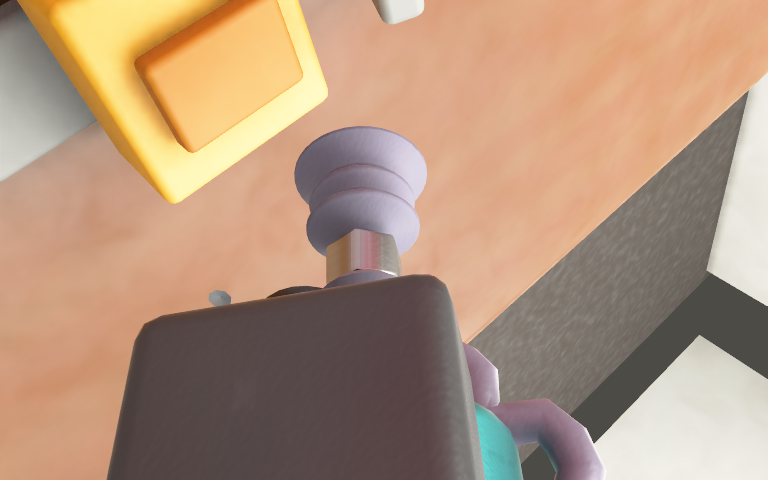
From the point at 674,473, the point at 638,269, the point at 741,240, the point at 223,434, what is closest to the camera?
the point at 223,434

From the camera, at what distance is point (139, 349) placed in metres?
0.07

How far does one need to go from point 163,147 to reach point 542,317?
2.83 m

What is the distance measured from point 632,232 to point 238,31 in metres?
3.09

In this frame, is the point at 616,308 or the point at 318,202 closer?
the point at 318,202

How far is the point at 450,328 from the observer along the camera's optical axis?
64mm

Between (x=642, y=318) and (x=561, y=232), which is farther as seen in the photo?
(x=642, y=318)

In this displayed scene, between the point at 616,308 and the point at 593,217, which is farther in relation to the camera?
the point at 616,308

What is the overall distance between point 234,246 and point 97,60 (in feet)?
0.41

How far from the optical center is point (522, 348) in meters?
2.92

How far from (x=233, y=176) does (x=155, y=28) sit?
99 millimetres

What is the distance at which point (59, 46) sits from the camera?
6.22 inches

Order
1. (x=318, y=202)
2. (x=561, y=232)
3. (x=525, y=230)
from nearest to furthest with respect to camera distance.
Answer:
1. (x=318, y=202)
2. (x=525, y=230)
3. (x=561, y=232)

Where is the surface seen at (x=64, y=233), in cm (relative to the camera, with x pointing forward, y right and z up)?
(22.3, -9.9, 0.2)

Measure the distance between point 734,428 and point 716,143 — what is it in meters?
2.06

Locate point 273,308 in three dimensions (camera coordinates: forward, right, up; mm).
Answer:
(68, -10, -7)

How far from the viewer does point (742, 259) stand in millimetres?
3782

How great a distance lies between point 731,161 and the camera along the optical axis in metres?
3.40

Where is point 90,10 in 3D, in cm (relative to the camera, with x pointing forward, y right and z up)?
(14.7, -6.0, 4.7)

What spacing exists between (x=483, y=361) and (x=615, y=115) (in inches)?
13.71

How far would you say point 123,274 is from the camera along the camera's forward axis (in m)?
0.25

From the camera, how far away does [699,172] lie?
3203 millimetres

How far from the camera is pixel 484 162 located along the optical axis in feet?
1.16
